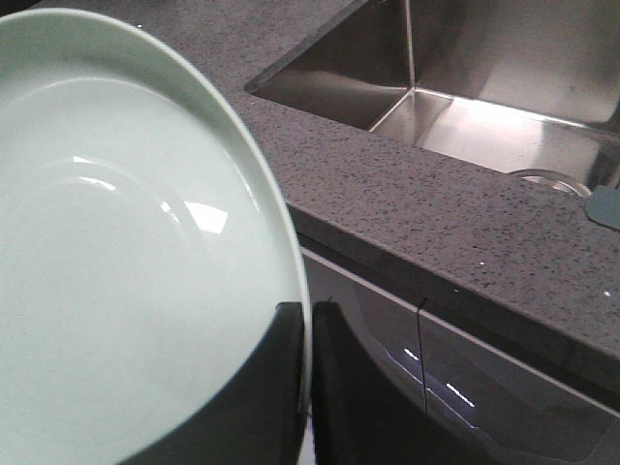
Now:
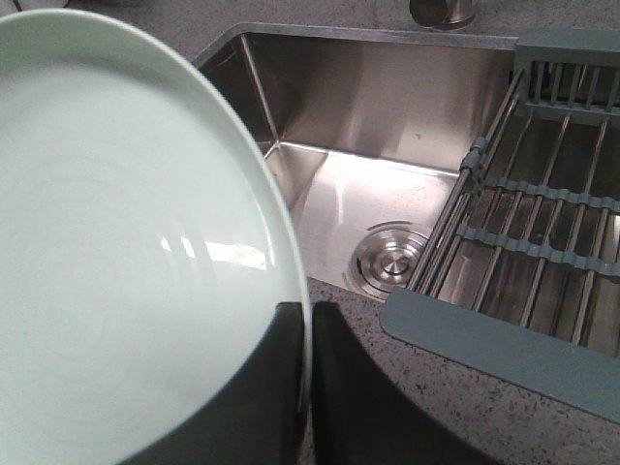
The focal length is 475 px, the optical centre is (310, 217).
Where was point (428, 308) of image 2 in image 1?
out of view
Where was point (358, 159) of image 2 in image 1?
[497, 109]
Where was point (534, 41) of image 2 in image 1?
out of view
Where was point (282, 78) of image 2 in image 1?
[432, 22]
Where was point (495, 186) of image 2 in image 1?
out of view
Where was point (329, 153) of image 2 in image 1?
[466, 102]
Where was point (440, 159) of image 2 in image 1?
[588, 113]
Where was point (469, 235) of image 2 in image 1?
out of view
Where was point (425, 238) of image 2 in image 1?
[568, 187]
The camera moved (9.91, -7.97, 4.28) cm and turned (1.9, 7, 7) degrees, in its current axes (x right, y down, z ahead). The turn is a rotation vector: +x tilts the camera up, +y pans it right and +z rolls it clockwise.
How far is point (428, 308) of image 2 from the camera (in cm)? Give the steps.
Match in image 1: out of view, so can't triangulate
Depth by eye ≈ 31.3 cm
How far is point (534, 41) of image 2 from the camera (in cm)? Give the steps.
Match in image 1: out of view, so can't triangulate
Depth by eye ≈ 48.2 cm
